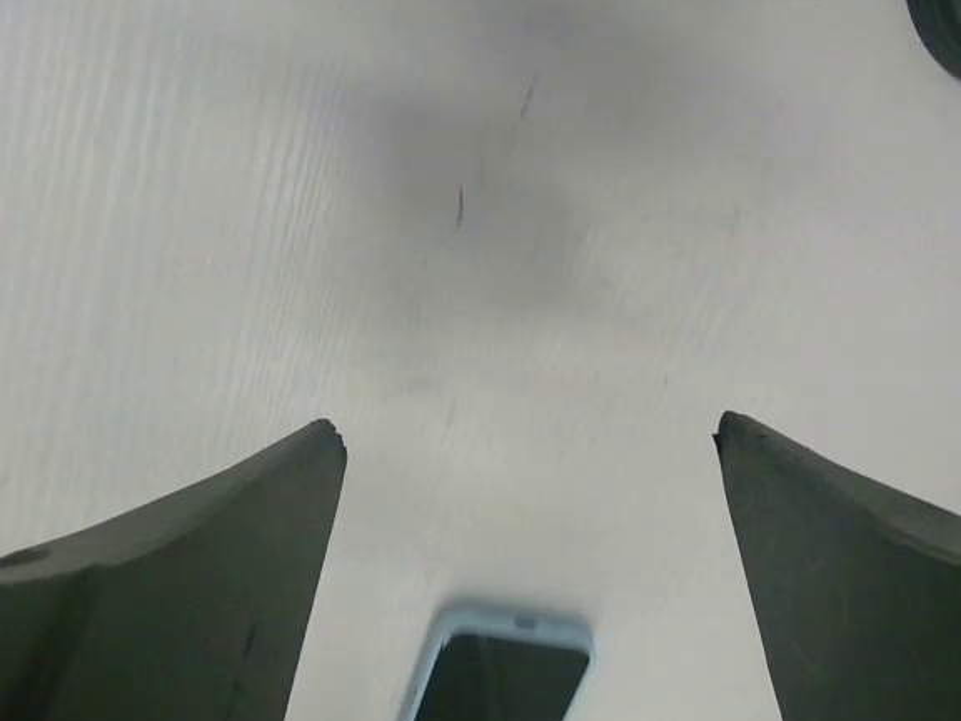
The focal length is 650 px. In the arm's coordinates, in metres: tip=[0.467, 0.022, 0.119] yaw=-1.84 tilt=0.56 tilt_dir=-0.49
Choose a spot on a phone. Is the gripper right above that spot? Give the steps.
Phone: at (498, 673)
Going straight down, the gripper lands at: (498, 312)
Offset right in the image ≈ -0.004 m
Offset up in the image ≈ -0.166 m
Image right, in the arm's axes = (cos(yaw), sin(yaw)) = (cos(-1.84), sin(-1.84)) = (-0.266, -0.964)
Image up, in the arm's axes = (-sin(yaw), cos(yaw)) = (0.964, -0.266)
Move = offset right * image right + offset up * image up = -0.004 * (-0.266, -0.964) + (-0.166) * (0.964, -0.266) = (-0.159, 0.048) m
Target = tip + move = (0.467, 0.022) + (-0.159, 0.048) = (0.308, 0.070) m
Distance to move = sqrt((-0.159)^2 + 0.048^2) = 0.166 m
Lined up (within 0.02 m)? 0.166 >= 0.02, so no
